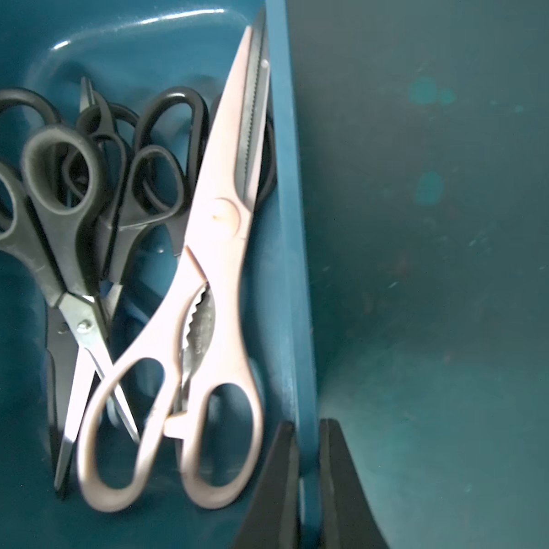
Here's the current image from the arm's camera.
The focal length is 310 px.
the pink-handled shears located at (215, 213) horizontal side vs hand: Left.
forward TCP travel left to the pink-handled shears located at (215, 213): 56 mm.
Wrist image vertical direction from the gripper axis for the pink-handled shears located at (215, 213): Up.
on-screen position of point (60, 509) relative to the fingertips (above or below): Below.
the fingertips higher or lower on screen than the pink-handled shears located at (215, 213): Lower.
